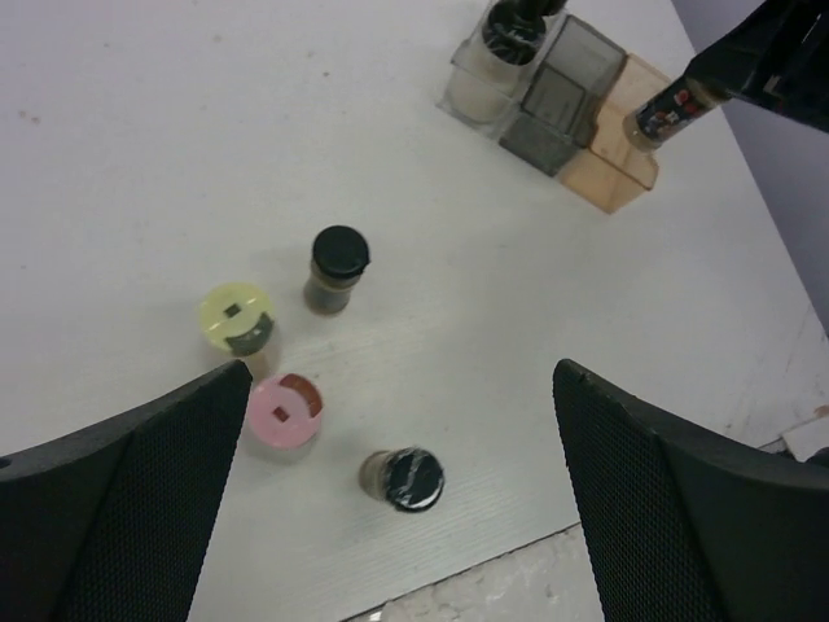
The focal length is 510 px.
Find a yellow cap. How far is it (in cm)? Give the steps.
Position in the image: (237, 314)
Opposite edges: (200, 319), (273, 319)
Size in pixels = 273 - 200 = 73 px
Physical size ≈ 4.5 cm
Distance = focal length · physical size / size in pixels = 510 · 4.5 / 73 = 31.4 cm
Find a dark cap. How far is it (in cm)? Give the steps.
Position in the image: (341, 249)
Opposite edges: (312, 252), (368, 252)
Size in pixels = 368 - 312 = 56 px
Physical size ≈ 3.9 cm
Distance = focal length · physical size / size in pixels = 510 · 3.9 / 56 = 35.5 cm
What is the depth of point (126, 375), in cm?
38.6
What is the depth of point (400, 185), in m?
0.51
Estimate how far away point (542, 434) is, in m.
0.47
